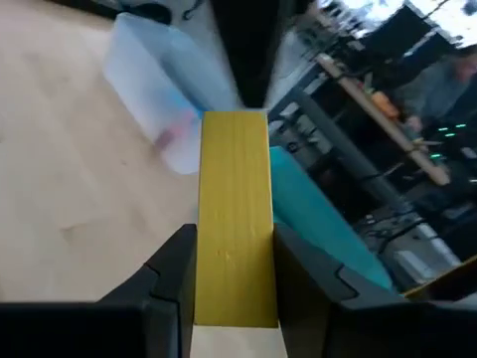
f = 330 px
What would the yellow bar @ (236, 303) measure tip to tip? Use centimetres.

7.0 cm

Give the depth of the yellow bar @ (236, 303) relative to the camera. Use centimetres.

8.9 cm

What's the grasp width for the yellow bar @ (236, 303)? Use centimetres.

2.2 cm

